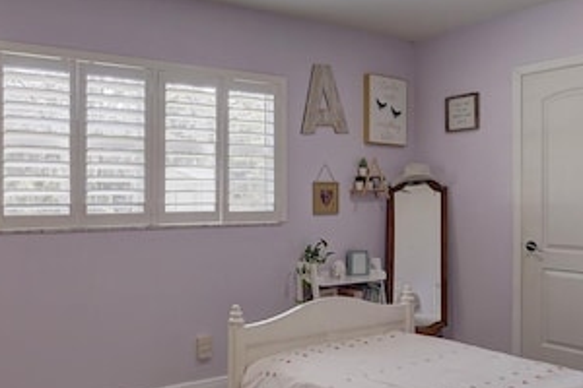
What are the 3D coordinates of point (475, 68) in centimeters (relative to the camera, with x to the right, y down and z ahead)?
(130, -92, 429)

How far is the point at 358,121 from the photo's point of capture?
14.2 ft

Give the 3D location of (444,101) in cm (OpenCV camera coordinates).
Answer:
(114, -72, 451)

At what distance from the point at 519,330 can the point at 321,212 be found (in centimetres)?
152

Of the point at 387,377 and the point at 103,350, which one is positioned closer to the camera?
the point at 387,377

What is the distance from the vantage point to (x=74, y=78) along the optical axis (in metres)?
2.97

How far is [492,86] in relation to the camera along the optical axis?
418 centimetres

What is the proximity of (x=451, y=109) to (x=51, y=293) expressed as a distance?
125 inches

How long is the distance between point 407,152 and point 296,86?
1.21 meters

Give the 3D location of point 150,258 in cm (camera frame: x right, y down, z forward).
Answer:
(-86, 39, 327)

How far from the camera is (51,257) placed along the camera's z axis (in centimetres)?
291

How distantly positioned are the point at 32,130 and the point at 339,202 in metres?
2.24

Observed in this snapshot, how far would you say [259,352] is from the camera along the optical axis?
2409 mm

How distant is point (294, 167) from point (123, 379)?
1801 millimetres

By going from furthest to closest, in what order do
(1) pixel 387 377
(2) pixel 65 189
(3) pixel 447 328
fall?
(3) pixel 447 328
(2) pixel 65 189
(1) pixel 387 377

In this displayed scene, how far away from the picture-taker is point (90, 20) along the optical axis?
120 inches

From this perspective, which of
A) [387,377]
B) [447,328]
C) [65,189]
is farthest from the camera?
[447,328]

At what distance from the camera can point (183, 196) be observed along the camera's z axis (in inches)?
135

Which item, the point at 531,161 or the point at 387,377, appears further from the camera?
the point at 531,161

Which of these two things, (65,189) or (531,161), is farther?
(531,161)

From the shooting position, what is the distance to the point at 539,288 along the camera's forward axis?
393 cm

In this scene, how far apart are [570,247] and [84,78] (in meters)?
3.15

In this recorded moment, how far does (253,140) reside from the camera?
3750 millimetres
